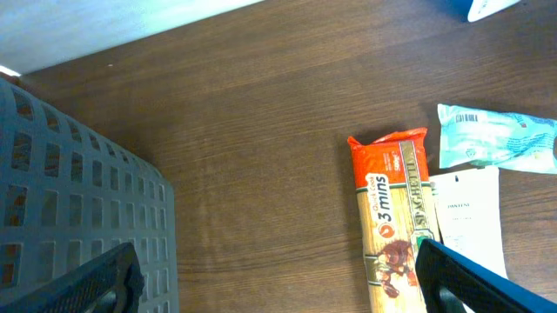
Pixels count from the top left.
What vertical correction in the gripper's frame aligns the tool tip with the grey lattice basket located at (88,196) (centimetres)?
down by 5.9
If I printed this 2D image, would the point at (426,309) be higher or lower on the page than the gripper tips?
Lower
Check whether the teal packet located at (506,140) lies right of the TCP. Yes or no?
Yes
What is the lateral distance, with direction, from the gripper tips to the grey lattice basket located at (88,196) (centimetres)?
left by 15.7
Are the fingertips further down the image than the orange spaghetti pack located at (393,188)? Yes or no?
Yes
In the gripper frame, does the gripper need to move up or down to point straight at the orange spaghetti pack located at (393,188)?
down
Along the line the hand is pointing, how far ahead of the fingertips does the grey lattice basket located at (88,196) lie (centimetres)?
12.3
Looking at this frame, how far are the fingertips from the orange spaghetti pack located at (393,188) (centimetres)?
26.2
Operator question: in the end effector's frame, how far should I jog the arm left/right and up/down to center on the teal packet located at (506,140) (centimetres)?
right by 25.6, then down by 5.0
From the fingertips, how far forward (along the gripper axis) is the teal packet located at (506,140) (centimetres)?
22.2
